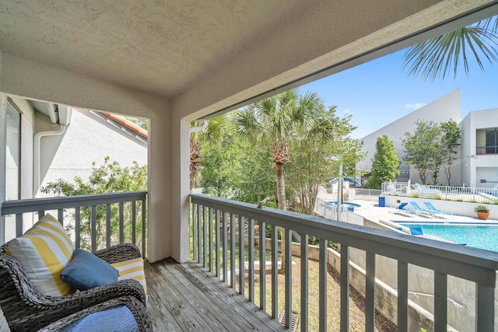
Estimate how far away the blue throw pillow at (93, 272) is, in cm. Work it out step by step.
Edges: (72, 254), (116, 281)
Real size ≈ 32.7 cm
Apparent size = √((116 - 72)² + (281 - 254)²) = 52 px
Focal length ≈ 200 px
Depth = focal length · real size / apparent size = 200 · 32.7 / 52 = 125.8 cm
